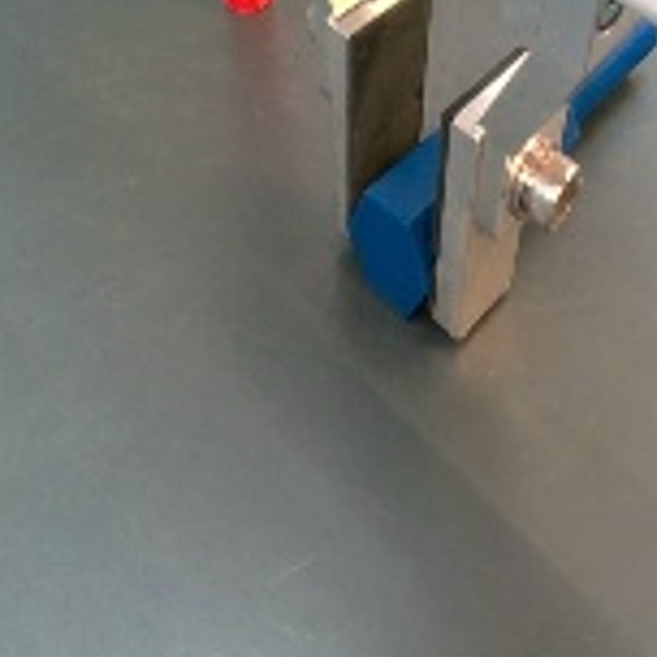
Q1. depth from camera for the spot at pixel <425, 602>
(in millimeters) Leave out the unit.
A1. 113

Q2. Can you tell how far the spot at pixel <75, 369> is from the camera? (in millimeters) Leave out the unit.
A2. 145

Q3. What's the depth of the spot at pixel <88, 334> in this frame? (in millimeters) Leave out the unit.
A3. 149

